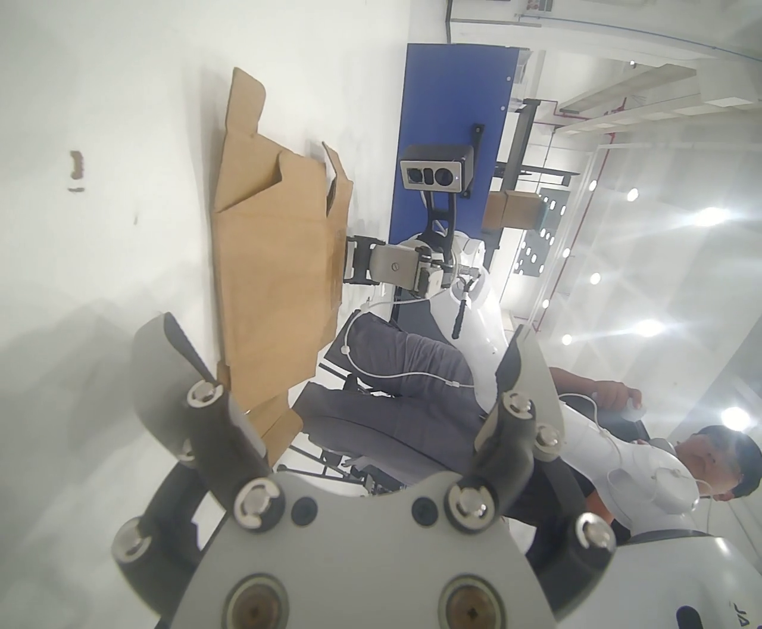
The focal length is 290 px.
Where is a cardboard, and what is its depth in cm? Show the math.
Position in the image: (509, 208)
Opposite edges: (513, 190), (513, 227)
Apparent size = 227 - 190 = 37 px
Physical size ≈ 8.9 cm
Depth = focal length · physical size / apparent size = 290 · 8.9 / 37 = 69.8 cm
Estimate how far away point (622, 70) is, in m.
4.846
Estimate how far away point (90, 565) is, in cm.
9.9
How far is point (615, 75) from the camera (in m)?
5.012
